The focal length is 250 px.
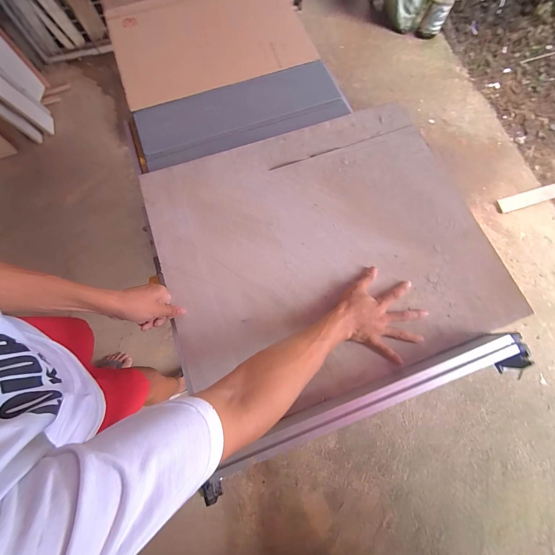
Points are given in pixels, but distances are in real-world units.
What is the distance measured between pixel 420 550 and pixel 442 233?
151.1cm

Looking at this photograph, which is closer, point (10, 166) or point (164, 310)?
point (164, 310)

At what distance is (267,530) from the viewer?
1.152 meters

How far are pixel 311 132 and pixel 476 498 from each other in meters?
1.778

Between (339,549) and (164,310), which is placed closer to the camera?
(164,310)

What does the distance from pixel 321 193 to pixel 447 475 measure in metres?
1.512

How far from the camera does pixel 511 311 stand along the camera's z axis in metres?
0.521

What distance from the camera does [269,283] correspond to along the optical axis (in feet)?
1.758

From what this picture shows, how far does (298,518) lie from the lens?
45.96 inches

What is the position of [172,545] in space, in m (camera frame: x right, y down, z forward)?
(-0.451, 1.152, 1.082)

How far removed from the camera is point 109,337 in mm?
1254

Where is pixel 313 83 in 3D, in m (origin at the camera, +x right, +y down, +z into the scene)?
(0.101, -0.541, 0.700)

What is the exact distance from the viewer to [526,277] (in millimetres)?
1599

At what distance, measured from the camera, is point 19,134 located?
63.54 inches

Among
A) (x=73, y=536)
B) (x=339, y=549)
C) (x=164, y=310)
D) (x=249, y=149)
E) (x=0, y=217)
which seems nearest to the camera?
(x=73, y=536)

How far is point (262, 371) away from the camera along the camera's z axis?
13.12 inches

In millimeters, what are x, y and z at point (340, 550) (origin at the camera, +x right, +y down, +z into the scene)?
(284, 1230, 1133)

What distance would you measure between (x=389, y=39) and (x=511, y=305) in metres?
2.523

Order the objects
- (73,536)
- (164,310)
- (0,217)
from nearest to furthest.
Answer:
(73,536)
(164,310)
(0,217)

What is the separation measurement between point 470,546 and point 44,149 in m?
3.302

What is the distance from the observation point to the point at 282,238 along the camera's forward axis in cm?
56.3

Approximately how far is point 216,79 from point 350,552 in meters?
2.066
